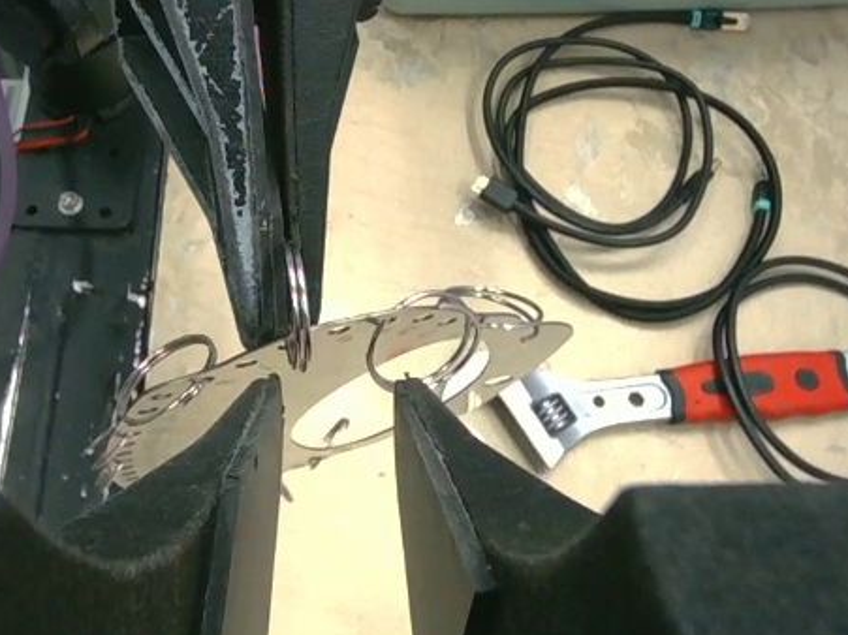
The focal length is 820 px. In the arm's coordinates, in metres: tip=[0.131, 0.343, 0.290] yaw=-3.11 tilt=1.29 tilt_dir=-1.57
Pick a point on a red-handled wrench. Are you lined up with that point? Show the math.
Red-handled wrench: pixel (559, 406)
Spot straight below the gripper: (294, 534)
Error right in the picture ≈ 0.135 m
Error up in the picture ≈ 0.062 m
Picture right, in the arm's axes = (cos(yaw), sin(yaw)) = (cos(-3.11), sin(-3.11)) = (-1.000, -0.032)
Picture up, in the arm's axes = (-sin(yaw), cos(yaw)) = (0.032, -1.000)
Move = error right * picture right + error up * picture up = 0.135 * (-1.000, -0.032) + 0.062 * (0.032, -1.000) = (-0.133, -0.066) m
New position = tip + move = (0.131, 0.343) + (-0.133, -0.066) = (-0.002, 0.277) m
Length of the move = sqrt((-0.133)^2 + (-0.066)^2) = 0.148 m
Lined up (within 0.02 m)? 0.148 >= 0.02, so no
